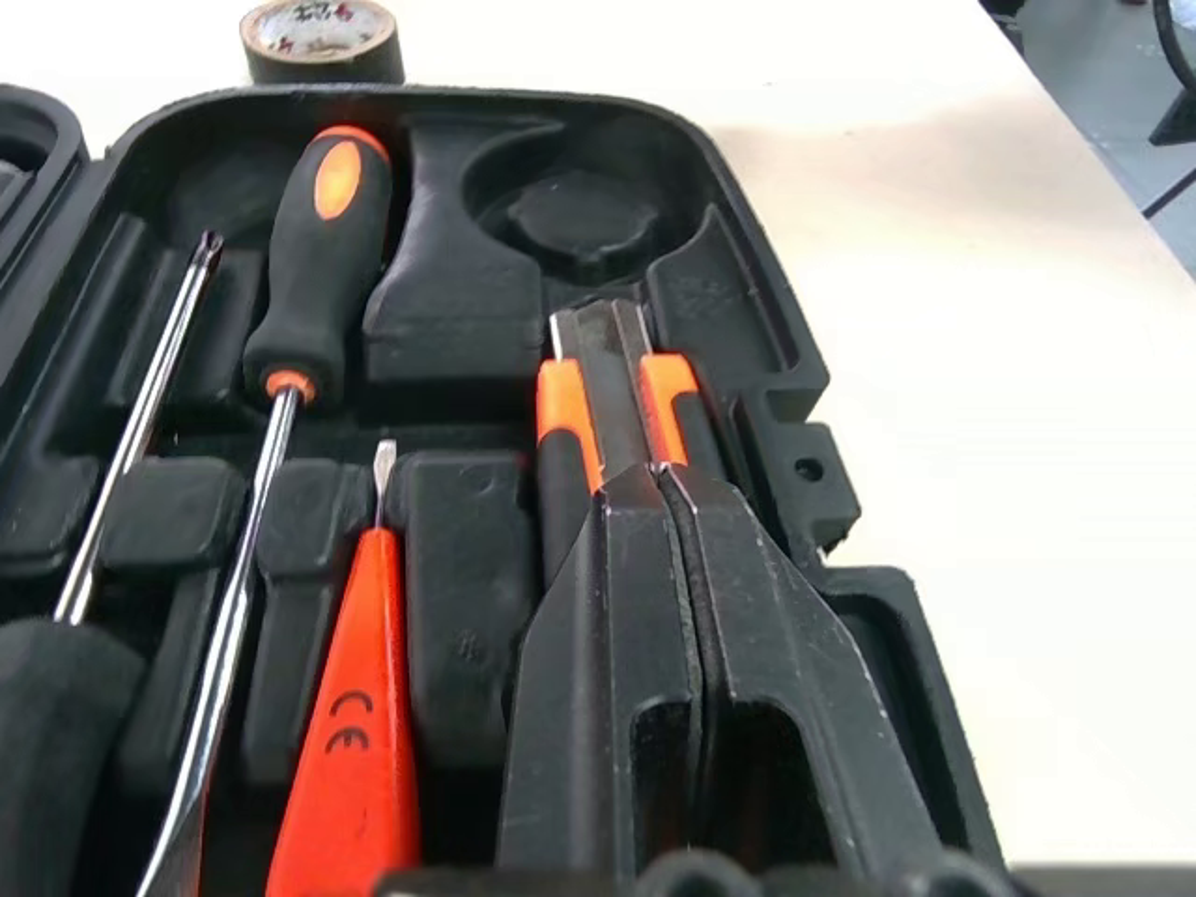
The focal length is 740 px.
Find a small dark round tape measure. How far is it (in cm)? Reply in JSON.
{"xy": [324, 36], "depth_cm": 23.6}
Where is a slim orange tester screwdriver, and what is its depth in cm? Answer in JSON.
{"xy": [352, 746], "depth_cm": 9.1}
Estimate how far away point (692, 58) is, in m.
0.264
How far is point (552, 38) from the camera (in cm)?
26.5
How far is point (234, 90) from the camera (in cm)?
17.9
